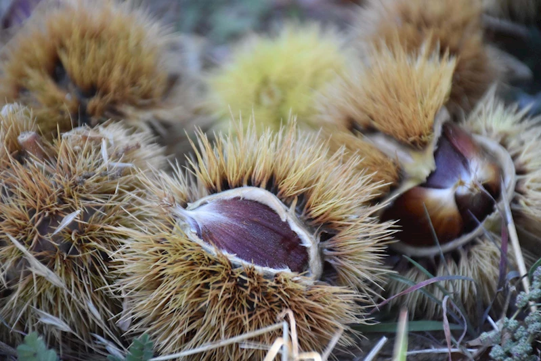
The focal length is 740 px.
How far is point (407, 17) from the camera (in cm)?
22.1
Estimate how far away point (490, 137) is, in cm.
20.9
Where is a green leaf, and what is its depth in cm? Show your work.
Position in the image: (410, 327)
Opposite edges: (352, 327), (460, 326)
Size in pixels = sqrt((460 - 352)^2 + (327 - 326)^2) = 108 px
True size: about 2.9 cm
Depth = focal length * true size / size in pixels = 740 * 2.9 / 108 = 19.9 cm
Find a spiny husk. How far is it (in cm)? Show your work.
Position in the image: (244, 292)
Opposite edges: (128, 306), (376, 186)
Size in pixels = sqrt((376 - 128)^2 + (306 - 186)^2) = 276 px
True size: about 6.7 cm
Depth = focal length * true size / size in pixels = 740 * 6.7 / 276 = 18.0 cm
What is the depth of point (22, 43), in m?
0.21
